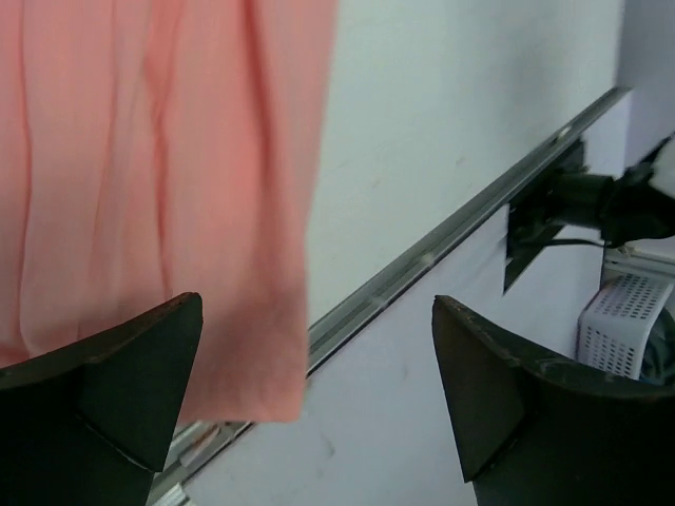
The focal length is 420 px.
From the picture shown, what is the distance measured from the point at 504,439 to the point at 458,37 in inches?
13.03

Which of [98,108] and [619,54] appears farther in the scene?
[619,54]

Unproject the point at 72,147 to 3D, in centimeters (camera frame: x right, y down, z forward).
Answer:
(-10.7, -4.6, 17.1)

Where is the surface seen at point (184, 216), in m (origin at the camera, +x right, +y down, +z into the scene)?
(-0.075, -0.021, 0.212)

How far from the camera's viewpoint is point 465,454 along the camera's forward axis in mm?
112

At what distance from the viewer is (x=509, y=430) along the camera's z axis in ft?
0.274

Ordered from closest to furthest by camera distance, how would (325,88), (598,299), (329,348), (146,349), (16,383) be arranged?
(16,383), (146,349), (325,88), (329,348), (598,299)

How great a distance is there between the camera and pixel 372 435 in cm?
36.8

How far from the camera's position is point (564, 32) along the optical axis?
45.3cm

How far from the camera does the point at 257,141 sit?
0.753ft

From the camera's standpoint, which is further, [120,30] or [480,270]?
[480,270]

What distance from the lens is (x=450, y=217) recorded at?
0.379 metres

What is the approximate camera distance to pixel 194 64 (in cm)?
19.8

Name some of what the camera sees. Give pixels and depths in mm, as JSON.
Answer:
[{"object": "shirt", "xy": [159, 190], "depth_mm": 201}, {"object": "white slotted box", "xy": [617, 320], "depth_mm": 706}]

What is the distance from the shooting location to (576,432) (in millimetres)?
61

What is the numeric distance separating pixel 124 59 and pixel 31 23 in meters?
0.034

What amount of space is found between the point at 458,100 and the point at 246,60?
0.667ft

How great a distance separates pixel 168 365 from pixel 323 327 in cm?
18.3
